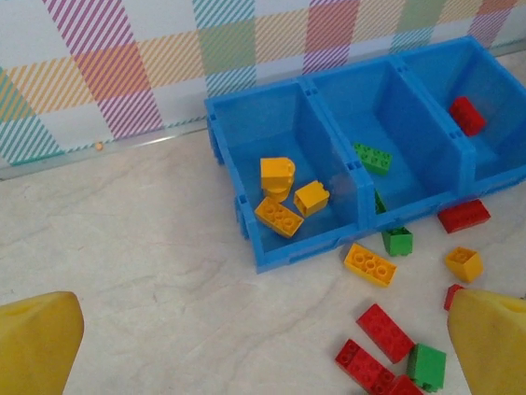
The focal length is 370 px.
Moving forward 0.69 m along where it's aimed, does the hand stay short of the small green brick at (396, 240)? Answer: no
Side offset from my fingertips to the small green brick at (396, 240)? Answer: 7.3 in right, roughly.
